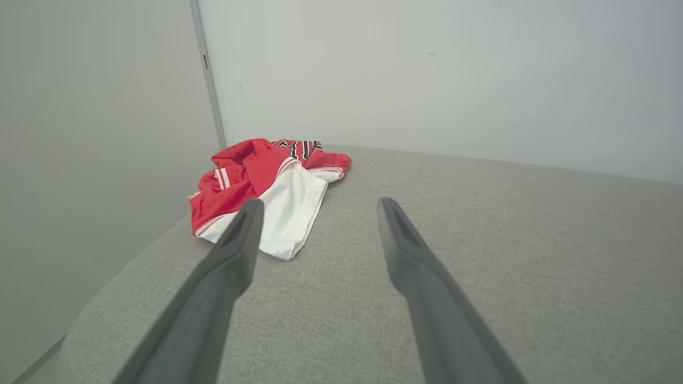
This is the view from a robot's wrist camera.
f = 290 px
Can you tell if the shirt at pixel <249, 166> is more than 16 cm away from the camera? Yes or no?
yes
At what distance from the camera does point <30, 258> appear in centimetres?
Roughly 46.8 cm.
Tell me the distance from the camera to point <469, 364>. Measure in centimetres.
Maybe 5.4 cm.
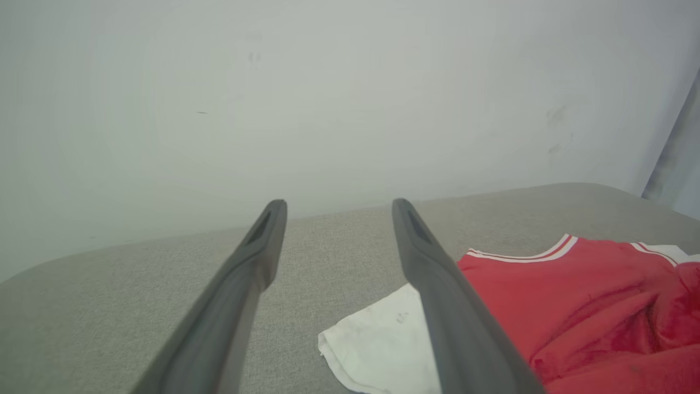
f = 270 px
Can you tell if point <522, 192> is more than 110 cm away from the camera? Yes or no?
no
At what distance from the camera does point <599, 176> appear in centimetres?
Roughly 79.1 cm.
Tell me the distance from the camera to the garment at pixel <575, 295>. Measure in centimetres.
Maybe 22.7 cm.
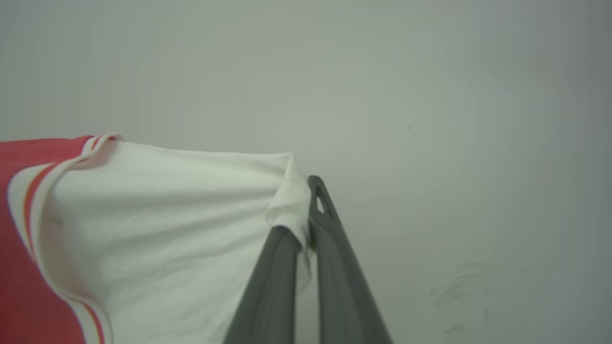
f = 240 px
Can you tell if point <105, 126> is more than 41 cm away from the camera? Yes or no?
no
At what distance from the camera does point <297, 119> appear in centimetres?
Roughly 28.9 cm.
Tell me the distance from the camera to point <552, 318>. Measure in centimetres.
Maybe 40.3 cm.
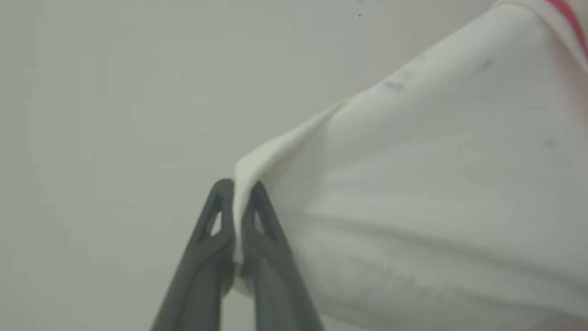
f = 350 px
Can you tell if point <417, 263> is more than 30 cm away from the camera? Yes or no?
no
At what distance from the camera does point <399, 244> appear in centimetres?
Roughly 12.9 cm.
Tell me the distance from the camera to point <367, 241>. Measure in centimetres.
Maybe 12.7 cm.
